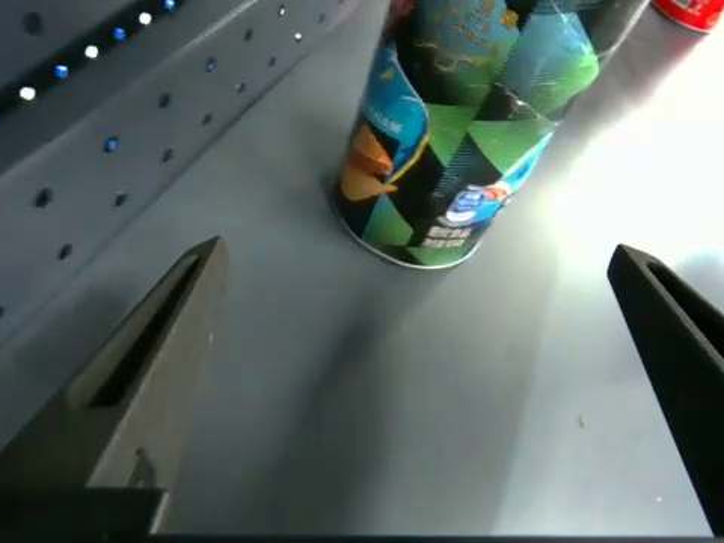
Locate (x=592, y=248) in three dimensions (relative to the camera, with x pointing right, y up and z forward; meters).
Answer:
(0.107, 0.011, 0.225)

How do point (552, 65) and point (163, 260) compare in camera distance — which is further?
point (163, 260)

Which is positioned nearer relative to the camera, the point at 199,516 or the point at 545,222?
the point at 199,516

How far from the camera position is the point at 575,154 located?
0.880ft

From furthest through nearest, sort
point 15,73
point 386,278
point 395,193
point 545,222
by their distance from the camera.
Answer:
point 545,222 > point 386,278 > point 395,193 > point 15,73

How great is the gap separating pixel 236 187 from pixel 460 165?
0.094 meters

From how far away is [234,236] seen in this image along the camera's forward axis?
0.185m

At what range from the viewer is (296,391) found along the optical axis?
158 mm

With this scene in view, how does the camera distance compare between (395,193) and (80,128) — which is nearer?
(80,128)

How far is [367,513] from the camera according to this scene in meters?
0.140

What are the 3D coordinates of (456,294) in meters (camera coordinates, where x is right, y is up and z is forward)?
(0.037, -0.009, 0.192)

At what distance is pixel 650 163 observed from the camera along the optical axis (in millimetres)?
278

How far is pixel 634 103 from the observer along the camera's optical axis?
31.6 centimetres

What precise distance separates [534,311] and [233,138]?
0.472ft

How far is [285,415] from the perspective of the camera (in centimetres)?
15.3

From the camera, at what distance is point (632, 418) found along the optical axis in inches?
6.87

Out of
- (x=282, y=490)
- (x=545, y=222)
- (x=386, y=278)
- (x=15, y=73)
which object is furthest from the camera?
(x=545, y=222)

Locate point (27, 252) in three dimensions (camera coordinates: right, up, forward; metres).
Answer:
(-0.086, 0.005, 0.131)

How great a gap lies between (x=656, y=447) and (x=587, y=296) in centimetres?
6.4

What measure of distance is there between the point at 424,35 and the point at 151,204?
11.2 cm

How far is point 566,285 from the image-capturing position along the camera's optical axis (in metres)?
0.207

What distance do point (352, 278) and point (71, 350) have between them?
0.092 metres

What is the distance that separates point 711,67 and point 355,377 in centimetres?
40.2
